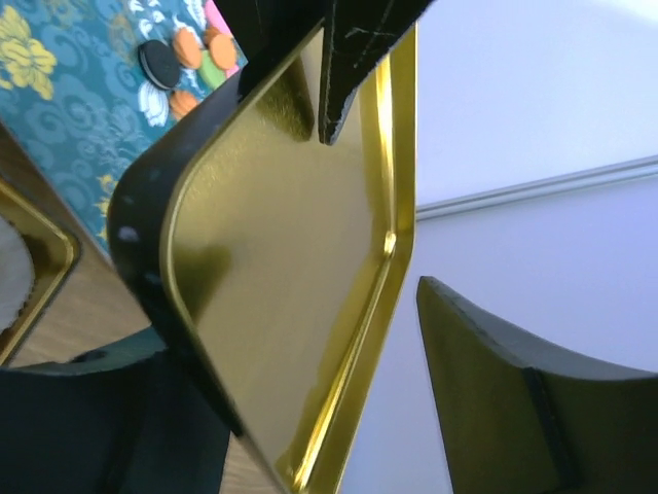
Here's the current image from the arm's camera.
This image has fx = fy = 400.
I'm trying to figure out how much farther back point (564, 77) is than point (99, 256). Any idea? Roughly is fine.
approx. 0.31 m
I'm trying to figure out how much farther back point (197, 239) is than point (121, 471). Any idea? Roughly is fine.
approx. 0.02 m
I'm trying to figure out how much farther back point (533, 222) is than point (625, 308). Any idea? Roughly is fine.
approx. 0.15 m
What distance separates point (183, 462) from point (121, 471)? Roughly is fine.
approx. 0.03 m
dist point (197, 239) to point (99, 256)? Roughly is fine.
approx. 0.27 m
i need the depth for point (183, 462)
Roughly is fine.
approx. 0.09 m
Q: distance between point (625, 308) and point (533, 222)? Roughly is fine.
approx. 0.23 m
